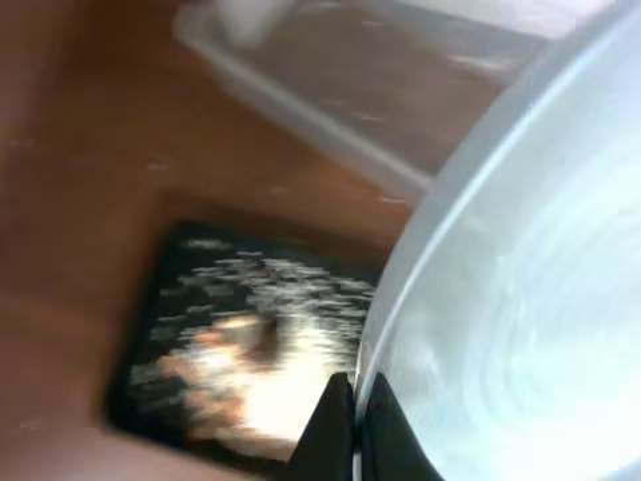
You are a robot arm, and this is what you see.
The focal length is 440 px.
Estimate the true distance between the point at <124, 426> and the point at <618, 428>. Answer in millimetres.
Roughly 398 millimetres.
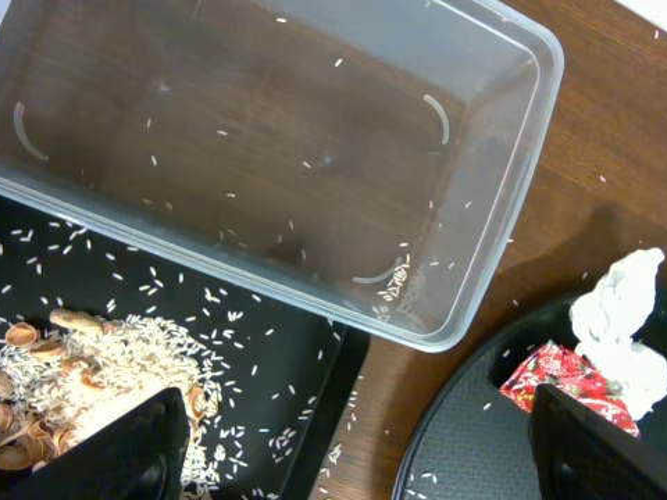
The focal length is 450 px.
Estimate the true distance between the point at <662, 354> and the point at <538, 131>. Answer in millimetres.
Roughly 247 millimetres.
